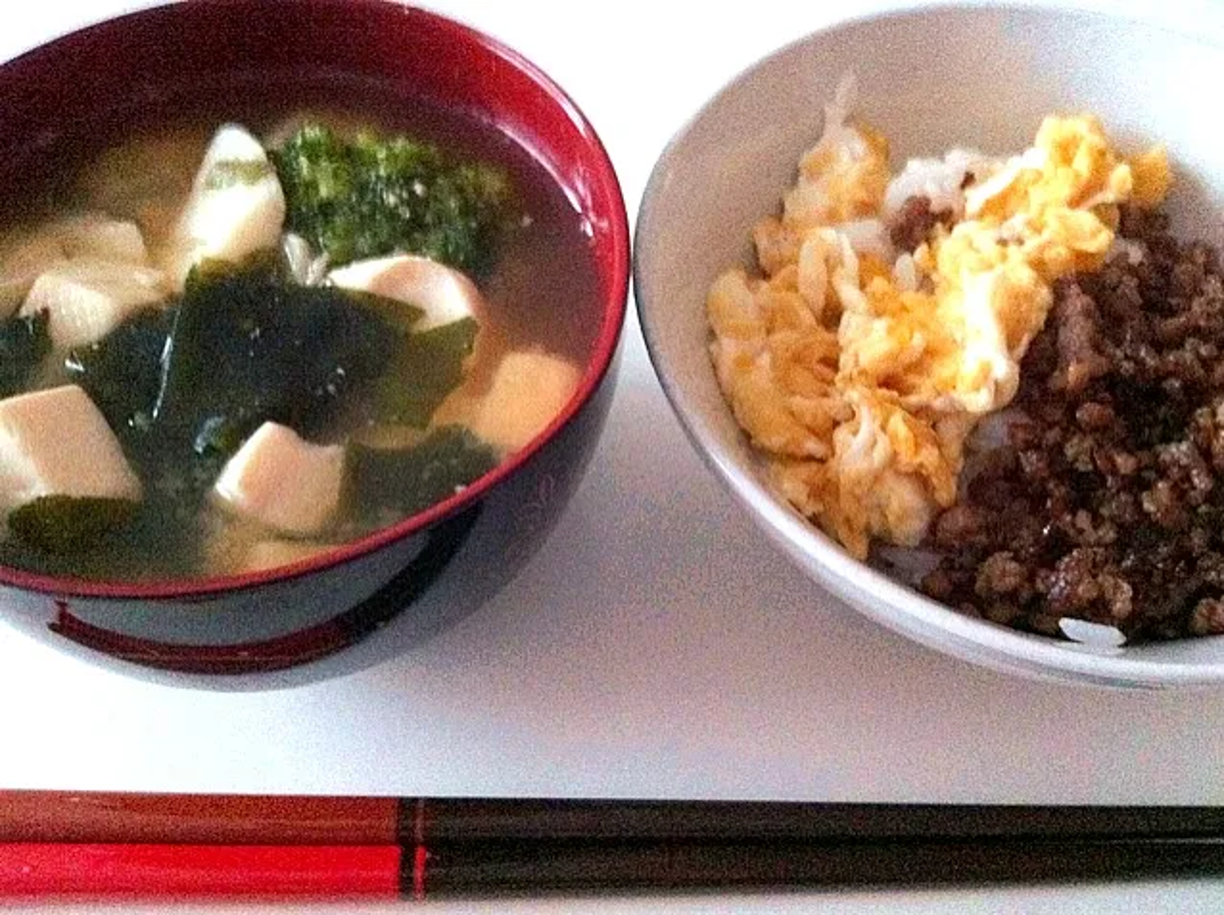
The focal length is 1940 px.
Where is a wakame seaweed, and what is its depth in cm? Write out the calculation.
Pixel: (263, 357)
Opposite edges: (162, 382), (394, 327)
Size in the image = √((394 - 162)² + (382 - 327)²) = 238 px
True size ≈ 3.7 cm
Depth = focal length · true size / size in the image = 1940 · 3.7 / 238 = 30.2 cm
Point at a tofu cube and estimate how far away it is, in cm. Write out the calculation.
Pixel: (229, 206)
Opposite edges: (181, 286), (258, 140)
Size in the image = √((258 - 181)² + (286 - 140)²) = 165 px
True size ≈ 2.7 cm
Depth = focal length · true size / size in the image = 1940 · 2.7 / 165 = 31.7 cm
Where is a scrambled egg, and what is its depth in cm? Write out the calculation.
Pixel: (906, 317)
Opposite edges: (772, 470), (1082, 117)
Size in the image = √((1082 - 772)² + (470 - 117)²) = 470 px
True size ≈ 7.9 cm
Depth = focal length · true size / size in the image = 1940 · 7.9 / 470 = 32.6 cm
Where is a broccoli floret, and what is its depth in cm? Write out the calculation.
Pixel: (390, 198)
Opposite edges: (277, 173), (505, 221)
Size in the image = √((505 - 277)² + (221 - 173)²) = 233 px
True size ≈ 3.9 cm
Depth = focal length · true size / size in the image = 1940 · 3.9 / 233 = 32.5 cm
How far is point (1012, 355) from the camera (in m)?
0.315
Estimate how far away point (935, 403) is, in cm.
31.5
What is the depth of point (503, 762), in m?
0.297
